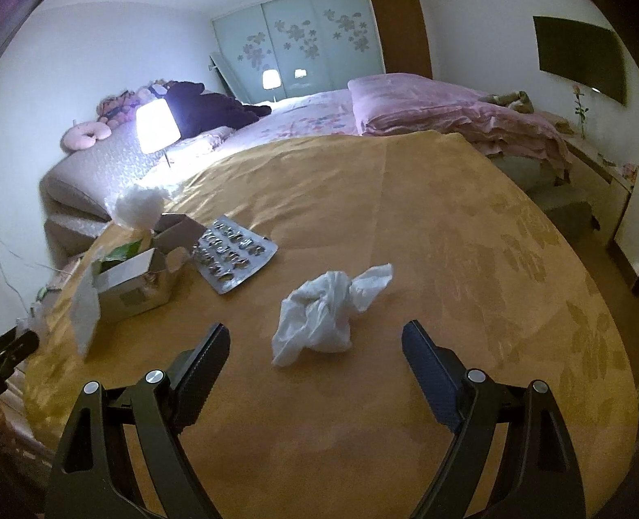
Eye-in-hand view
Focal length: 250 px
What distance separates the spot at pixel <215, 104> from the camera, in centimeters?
130.0 cm
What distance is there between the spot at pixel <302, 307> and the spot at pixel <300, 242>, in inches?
2.9 in
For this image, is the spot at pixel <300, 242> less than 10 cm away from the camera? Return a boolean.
false
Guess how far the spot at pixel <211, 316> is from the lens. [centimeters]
15.3 cm
